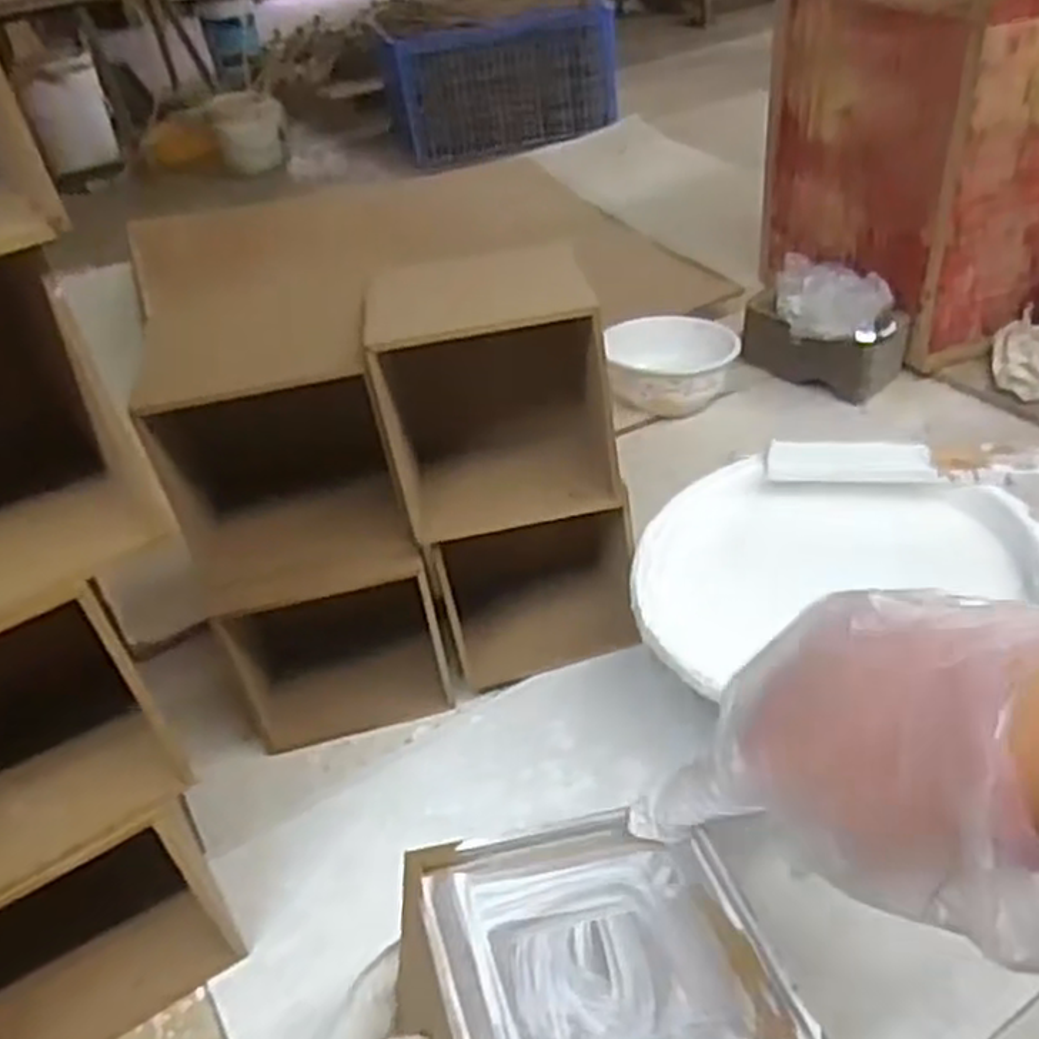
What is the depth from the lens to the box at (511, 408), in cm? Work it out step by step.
Opposite edges: (466, 257), (521, 530)
Physical span across the view ≈ 14.8 cm
Span in pixels = √((521 - 466)² + (530 - 257)²) = 278 px
Focal length ≈ 990 px
Depth = focal length × physical span / span in pixels = 990 × 14.8 / 278 = 52.7 cm
